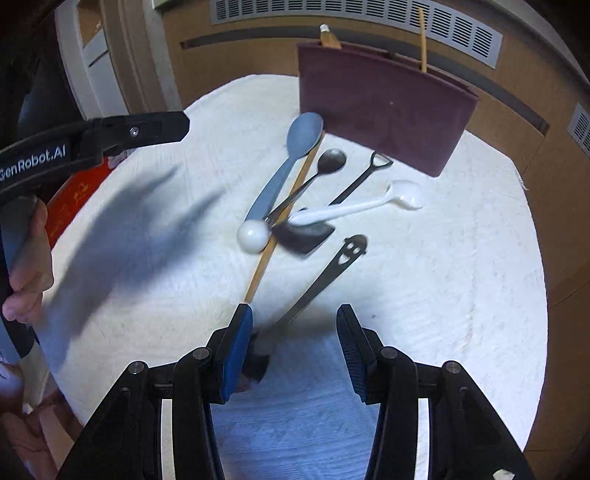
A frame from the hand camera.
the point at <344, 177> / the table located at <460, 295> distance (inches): 5.6
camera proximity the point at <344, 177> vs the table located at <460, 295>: table located at <460, 295>
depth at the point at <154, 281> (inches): 5.6
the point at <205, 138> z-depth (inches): 9.3
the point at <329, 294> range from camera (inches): 5.5
